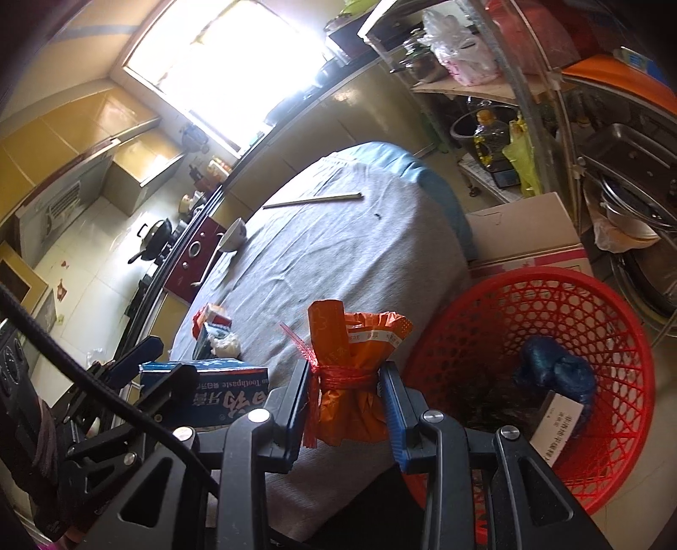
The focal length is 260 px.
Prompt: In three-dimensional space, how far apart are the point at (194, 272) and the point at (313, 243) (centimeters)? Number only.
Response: 92.6

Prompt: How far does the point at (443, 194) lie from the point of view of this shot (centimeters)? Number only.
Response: 27.7

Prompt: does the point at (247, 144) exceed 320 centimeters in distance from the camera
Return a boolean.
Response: false

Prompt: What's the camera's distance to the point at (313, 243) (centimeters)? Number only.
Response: 39.8

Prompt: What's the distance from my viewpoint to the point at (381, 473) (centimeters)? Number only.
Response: 20.0

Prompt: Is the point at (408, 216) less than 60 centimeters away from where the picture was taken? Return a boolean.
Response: true

